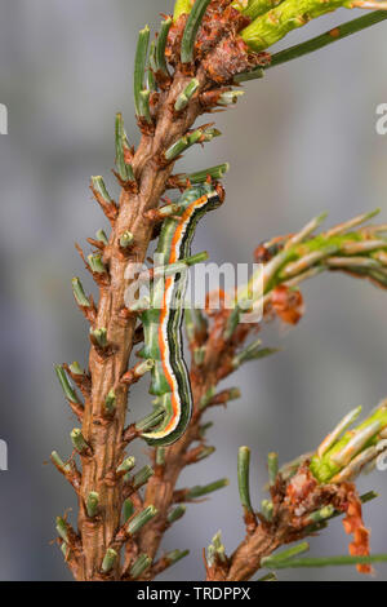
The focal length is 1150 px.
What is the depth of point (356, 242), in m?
0.126
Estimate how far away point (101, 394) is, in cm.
13.3
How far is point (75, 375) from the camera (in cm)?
13.3
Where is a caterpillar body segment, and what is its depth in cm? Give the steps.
Location: (173, 318)
Opposite edges: (160, 444), (188, 189)
Span in pixels = sqrt((188 - 160)^2 + (444 - 189)^2) = 257 px
Actual span ≈ 3.1 cm
Depth = focal length * actual span / span in pixels = 1150 * 3.1 / 257 = 13.9 cm
